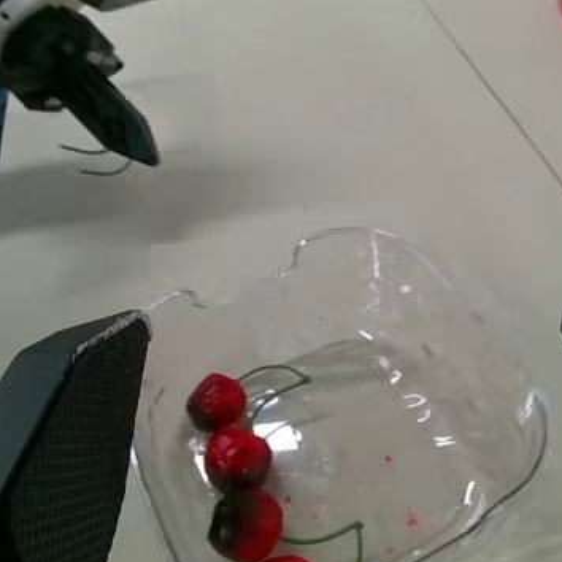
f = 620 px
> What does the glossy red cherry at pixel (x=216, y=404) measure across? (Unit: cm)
3.0cm
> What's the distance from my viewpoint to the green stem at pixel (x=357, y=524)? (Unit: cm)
26.9cm
